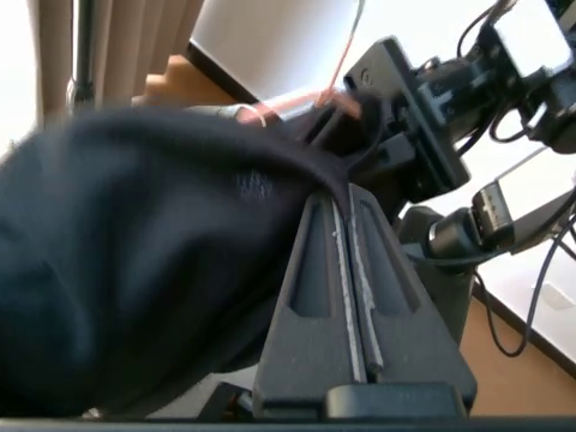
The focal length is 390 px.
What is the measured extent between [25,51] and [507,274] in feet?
5.921

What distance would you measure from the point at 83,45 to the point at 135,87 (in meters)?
0.892

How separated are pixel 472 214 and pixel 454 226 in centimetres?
3.1

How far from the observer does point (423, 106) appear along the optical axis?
241 millimetres

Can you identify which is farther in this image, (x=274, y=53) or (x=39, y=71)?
(x=274, y=53)

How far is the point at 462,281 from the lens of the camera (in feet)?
1.888

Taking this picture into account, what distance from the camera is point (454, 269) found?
563 millimetres

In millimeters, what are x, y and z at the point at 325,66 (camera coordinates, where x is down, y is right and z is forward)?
(-537, 137, 1388)

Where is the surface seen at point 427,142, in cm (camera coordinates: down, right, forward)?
(-4.7, 8.8, 24.1)

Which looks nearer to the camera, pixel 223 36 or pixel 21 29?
pixel 21 29

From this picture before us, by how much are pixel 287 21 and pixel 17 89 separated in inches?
32.70

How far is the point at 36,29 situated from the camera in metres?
0.784

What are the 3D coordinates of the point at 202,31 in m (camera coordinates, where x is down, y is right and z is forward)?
(-0.724, -0.334, 1.542)

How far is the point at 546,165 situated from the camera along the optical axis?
43.7 cm

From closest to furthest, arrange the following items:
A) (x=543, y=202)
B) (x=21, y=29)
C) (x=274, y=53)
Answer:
(x=543, y=202) → (x=21, y=29) → (x=274, y=53)

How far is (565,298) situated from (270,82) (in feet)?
5.110

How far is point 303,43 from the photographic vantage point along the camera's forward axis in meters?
1.367

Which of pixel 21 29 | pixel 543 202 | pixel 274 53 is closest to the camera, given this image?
pixel 543 202

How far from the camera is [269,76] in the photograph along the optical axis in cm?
153.7

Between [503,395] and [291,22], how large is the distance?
1.794 meters

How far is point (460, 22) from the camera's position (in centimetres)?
106.8

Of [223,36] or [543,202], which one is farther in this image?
[223,36]

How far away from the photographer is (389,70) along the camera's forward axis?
24.8 cm
